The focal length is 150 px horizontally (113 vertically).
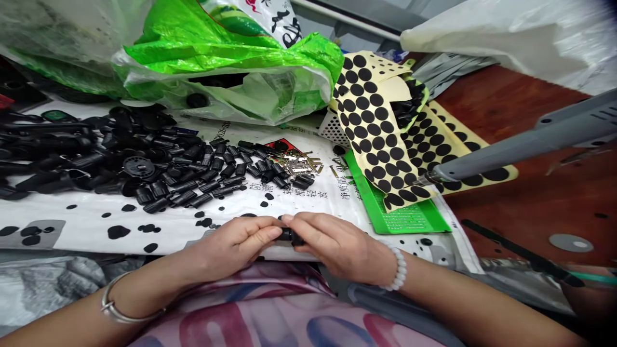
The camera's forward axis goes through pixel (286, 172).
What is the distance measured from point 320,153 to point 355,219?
211 mm

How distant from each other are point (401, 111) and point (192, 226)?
524 millimetres

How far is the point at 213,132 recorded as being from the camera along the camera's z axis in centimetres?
34.1

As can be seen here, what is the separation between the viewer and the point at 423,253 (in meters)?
0.28

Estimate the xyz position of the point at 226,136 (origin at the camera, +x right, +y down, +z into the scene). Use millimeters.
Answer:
(-137, -109, 344)

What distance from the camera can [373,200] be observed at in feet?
0.94

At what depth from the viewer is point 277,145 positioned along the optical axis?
1.157 ft

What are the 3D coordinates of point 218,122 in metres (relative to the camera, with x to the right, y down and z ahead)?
(-0.165, -0.161, 0.363)

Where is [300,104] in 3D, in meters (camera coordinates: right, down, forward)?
(0.025, -0.163, 0.271)

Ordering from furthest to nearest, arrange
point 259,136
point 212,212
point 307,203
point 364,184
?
point 259,136 → point 364,184 → point 307,203 → point 212,212

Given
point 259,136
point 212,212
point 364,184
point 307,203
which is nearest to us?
point 212,212

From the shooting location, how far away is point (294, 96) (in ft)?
0.87

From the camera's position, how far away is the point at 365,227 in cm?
28.0

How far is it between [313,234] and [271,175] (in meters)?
0.16

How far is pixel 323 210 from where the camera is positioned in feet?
0.92

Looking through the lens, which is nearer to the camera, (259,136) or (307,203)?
(307,203)

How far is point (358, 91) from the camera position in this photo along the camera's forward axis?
339 mm

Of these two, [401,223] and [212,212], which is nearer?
[212,212]

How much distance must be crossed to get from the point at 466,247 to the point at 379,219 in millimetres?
173

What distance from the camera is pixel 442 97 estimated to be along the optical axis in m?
0.39

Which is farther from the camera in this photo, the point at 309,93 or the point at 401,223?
the point at 401,223

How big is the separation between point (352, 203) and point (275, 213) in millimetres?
163

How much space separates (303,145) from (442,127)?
320mm
